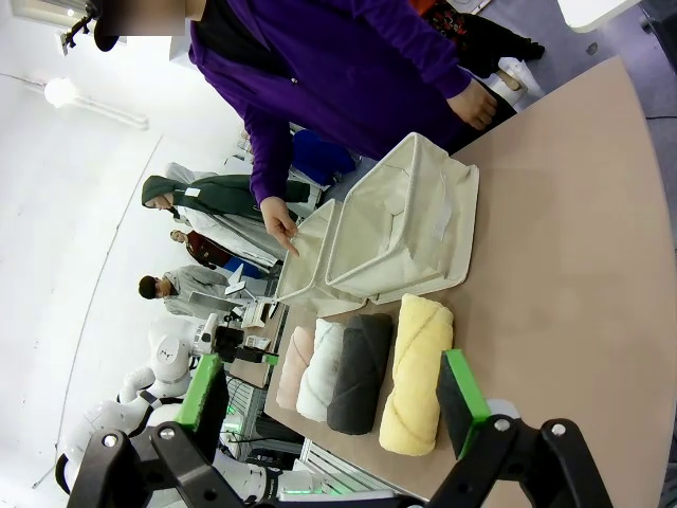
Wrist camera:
<question>How wide must the gripper open to fit around the dark grey towel located at (351, 412)? No need to be exact.</question>
<answer>8 cm.</answer>
<question>Seen from the camera, which is farther off, the yellow towel located at (409, 420) or the dark grey towel located at (351, 412)?</question>
<answer>The dark grey towel.</answer>
<question>Give an estimate of the distance between the yellow towel located at (409, 420) and the dark grey towel located at (351, 412). No need to be exact.</question>
<answer>17 cm.</answer>
<question>Give me the longest visible dimension of the dark grey towel located at (351, 412). No need to be exact.</question>
<answer>21 cm.</answer>
